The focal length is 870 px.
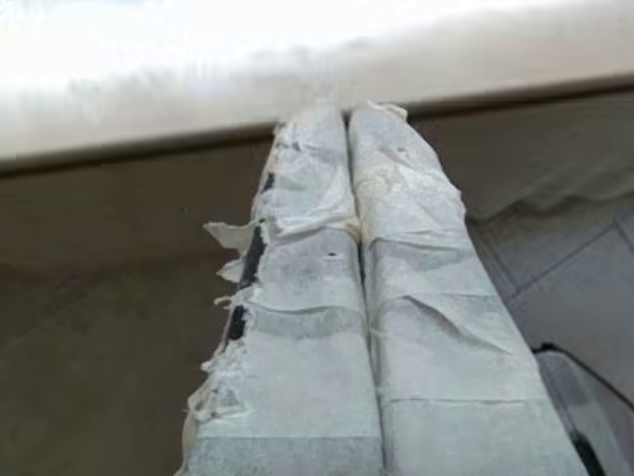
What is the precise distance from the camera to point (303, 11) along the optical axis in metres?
0.27

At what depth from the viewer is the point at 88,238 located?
0.59 m

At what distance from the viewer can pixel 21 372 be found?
110.5 cm

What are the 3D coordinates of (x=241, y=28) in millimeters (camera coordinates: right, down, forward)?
(-24, -66, 267)

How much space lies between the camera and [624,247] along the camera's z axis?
1.28 metres

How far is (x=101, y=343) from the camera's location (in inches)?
44.37

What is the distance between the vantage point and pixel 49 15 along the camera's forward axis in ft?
0.84

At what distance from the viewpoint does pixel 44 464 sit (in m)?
1.10

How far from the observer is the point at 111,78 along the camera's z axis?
0.847 feet

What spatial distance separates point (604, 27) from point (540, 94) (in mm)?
32

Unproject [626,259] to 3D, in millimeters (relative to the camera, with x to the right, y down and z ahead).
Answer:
(445, 29, 1276)

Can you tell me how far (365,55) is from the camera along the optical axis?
27.4 cm

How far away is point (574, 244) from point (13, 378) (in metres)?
0.79

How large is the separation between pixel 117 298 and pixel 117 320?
0.03 meters

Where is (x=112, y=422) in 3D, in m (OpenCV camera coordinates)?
(-0.265, 0.236, 1.121)
